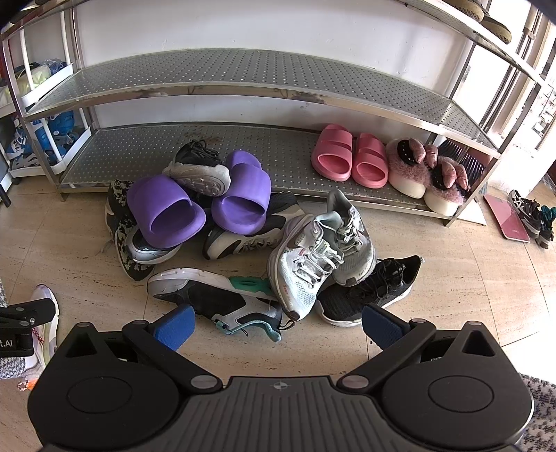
Compute the depth of the metal rack at column 243, row 80 in camera coordinates.
39.6 centimeters

Which one's nearer, pixel column 166, row 237 or pixel column 197, row 317?
Pixel column 166, row 237

Can you tell how far pixel column 157, row 51 is from the camera?
51.2 centimeters

Find the distance between pixel column 317, row 289 and the camera.
44.2 centimeters

Estimate depth: pixel column 387, row 222.
66.6 centimeters

Now determine: pixel column 346, row 65 or pixel column 246, row 183, which is farther from the camera?
Pixel column 346, row 65

Give an estimate of the distance between pixel column 166, row 237 and the metal rack at column 243, row 80.
30.8 centimeters

Give the 3D distance separating pixel column 197, row 317 and pixel column 157, row 51.
70.8 centimeters

